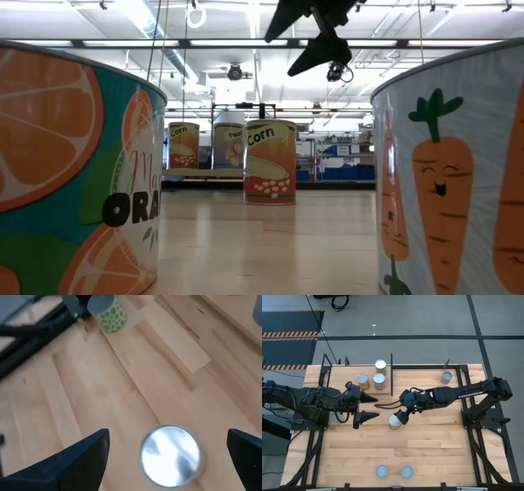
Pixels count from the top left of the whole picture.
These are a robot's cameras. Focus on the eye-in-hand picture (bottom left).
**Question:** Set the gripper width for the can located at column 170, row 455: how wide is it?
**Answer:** 6.5 centimeters

